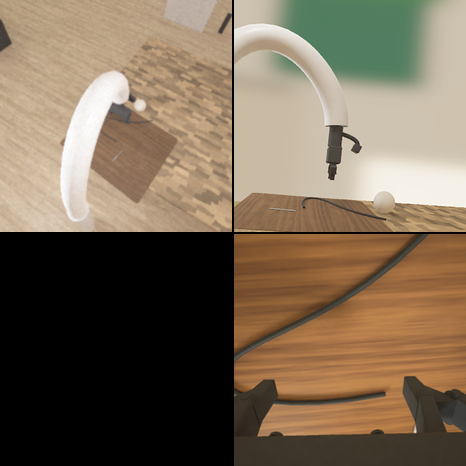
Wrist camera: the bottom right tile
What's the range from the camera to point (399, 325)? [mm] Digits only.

182

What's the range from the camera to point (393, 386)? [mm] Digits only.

213

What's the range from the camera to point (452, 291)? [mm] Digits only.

170

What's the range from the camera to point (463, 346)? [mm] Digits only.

195

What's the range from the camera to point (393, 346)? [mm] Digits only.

192

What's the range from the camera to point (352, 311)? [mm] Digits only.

174

